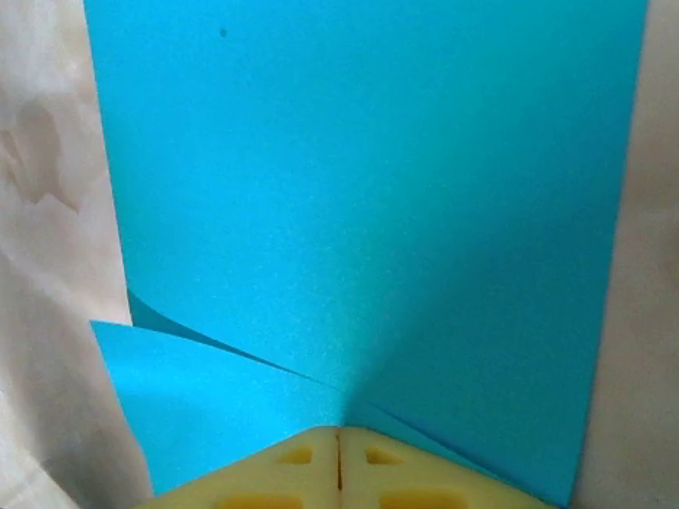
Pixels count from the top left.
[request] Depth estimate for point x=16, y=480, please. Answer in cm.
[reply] ~25.6 cm
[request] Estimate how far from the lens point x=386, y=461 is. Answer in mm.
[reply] ~81 mm
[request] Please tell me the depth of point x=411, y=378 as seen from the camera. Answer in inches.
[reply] ~3.2 in
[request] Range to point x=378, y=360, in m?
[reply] ~0.086 m
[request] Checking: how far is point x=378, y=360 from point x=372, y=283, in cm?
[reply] ~1.2 cm
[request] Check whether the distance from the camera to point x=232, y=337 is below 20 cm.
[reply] yes
